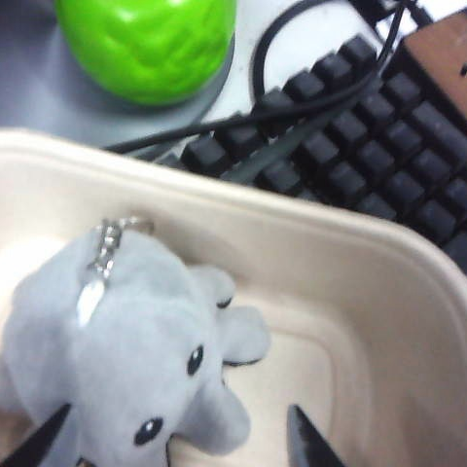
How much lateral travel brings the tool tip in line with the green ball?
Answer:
2.2 centimeters left
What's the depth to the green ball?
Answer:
roughly 18.4 centimeters
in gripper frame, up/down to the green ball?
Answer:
5.6 centimeters up
